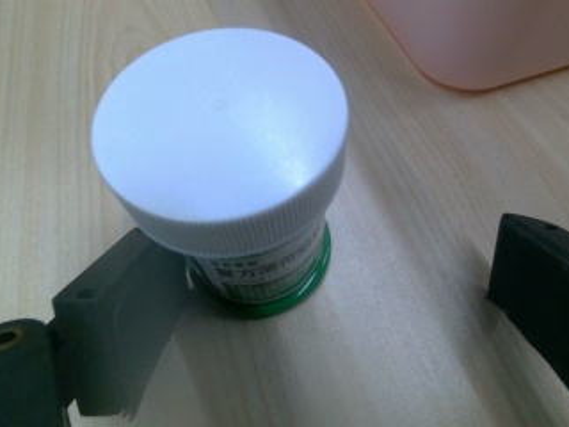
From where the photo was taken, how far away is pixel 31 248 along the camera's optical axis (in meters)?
0.113

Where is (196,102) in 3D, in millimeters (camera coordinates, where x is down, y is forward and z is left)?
(-18, 63, 14)

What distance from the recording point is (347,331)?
96mm

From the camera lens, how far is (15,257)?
112 mm

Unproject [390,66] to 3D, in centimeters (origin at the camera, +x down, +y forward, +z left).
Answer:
(-5.4, 14.0, -3.9)

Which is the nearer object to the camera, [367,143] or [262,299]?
[262,299]

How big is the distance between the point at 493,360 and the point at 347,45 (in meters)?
0.118

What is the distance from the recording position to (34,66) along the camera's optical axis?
152 mm

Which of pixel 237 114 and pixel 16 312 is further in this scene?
pixel 16 312

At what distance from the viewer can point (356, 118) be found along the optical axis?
0.129 m

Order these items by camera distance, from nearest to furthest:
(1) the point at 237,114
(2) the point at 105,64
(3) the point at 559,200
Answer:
(1) the point at 237,114, (3) the point at 559,200, (2) the point at 105,64

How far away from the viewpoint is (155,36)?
15.7 centimetres

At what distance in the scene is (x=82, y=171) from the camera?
0.125 metres

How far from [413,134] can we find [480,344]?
2.62 inches

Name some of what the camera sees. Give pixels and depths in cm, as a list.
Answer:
- small white-capped plastic jar (224, 169): 5.7 cm

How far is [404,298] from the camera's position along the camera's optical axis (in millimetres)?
99

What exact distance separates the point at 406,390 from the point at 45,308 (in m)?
0.094
